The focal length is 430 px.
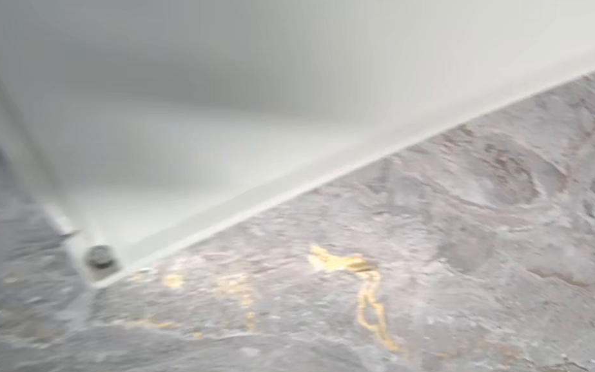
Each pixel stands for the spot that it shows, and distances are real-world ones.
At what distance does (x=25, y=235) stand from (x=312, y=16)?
0.110 metres

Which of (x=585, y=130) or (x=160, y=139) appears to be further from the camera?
(x=585, y=130)

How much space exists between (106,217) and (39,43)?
0.050 meters

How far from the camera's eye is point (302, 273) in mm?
173

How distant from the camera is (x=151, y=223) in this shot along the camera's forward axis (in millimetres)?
156

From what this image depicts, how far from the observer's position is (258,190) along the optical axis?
16.1 centimetres

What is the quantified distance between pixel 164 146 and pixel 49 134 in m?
0.030

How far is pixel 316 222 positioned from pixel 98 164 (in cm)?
7.2

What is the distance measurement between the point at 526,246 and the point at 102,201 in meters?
0.176

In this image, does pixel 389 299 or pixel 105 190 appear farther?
pixel 389 299

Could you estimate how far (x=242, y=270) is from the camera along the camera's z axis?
0.553 feet

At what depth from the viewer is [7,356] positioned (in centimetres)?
16.3

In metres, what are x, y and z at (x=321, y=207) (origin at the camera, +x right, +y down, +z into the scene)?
(0.010, 0.008, 0.167)

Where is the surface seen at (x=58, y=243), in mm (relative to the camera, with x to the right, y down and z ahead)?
(-73, 17, 155)

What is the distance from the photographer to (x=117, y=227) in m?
0.156

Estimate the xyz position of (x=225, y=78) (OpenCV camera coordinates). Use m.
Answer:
(-0.021, -0.032, 0.149)

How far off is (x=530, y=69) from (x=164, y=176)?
145mm

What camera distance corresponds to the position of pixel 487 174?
177 millimetres

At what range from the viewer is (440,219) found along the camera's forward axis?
0.179 m

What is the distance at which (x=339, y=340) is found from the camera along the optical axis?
18.6cm
